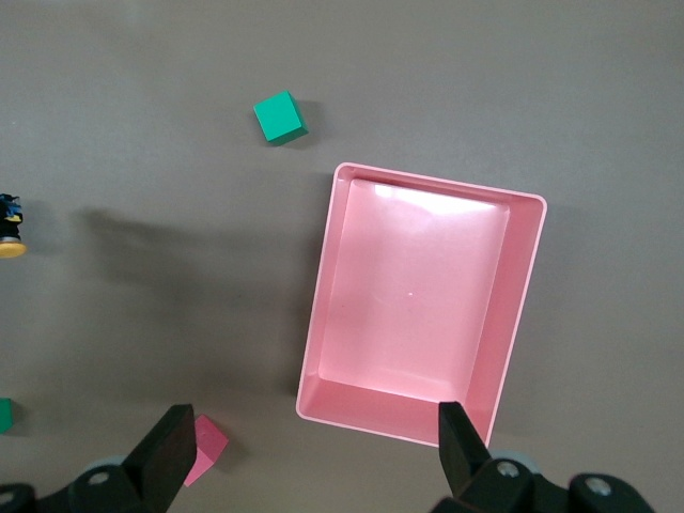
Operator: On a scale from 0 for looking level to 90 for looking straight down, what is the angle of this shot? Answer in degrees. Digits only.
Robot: 80
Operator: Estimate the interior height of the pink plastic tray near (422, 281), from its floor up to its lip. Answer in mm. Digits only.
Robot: 93
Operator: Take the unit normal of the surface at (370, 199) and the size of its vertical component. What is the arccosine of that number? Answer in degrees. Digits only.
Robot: 1
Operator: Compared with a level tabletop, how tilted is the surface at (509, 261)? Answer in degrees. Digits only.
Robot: 86
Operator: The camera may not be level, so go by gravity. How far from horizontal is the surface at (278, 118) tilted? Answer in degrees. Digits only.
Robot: 4
